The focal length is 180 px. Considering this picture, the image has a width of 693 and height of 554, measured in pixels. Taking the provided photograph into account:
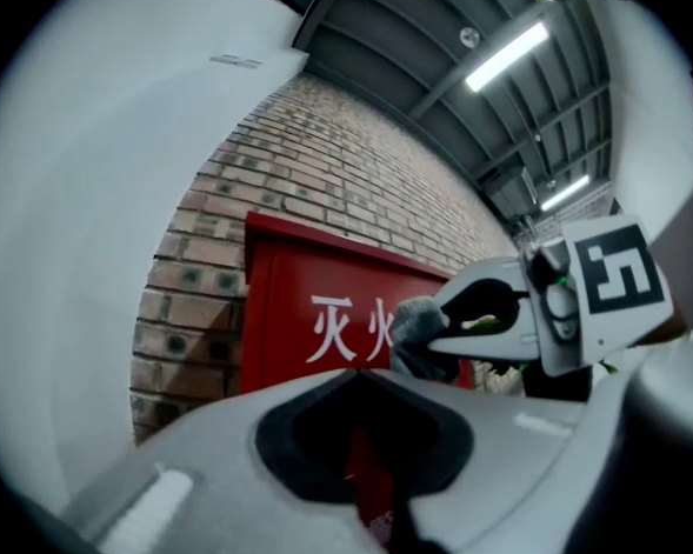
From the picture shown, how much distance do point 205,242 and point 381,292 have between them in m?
0.351

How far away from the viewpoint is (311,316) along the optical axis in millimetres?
155

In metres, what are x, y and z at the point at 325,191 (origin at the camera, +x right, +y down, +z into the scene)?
(-0.067, -0.270, 0.525)

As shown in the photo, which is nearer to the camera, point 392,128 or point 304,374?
point 304,374

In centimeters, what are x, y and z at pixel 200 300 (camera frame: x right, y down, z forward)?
(-26.1, 4.1, 26.6)

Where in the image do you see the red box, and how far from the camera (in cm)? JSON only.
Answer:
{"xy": [282, 326], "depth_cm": 14.0}

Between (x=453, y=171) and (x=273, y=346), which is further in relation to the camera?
(x=453, y=171)

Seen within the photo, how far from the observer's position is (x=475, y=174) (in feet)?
6.986

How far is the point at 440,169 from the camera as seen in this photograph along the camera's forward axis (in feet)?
4.927

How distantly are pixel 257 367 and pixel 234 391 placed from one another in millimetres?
210

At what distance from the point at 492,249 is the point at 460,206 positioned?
0.568m

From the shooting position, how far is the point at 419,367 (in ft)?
0.439

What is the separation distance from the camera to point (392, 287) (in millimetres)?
221

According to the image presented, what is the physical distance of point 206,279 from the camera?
283 millimetres

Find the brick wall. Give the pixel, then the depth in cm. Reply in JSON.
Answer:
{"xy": [318, 160], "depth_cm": 57.3}

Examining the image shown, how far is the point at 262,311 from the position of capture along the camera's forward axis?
13.8cm

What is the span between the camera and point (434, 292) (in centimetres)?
26.7

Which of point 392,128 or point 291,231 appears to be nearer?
point 291,231

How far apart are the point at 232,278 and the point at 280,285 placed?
0.739 feet
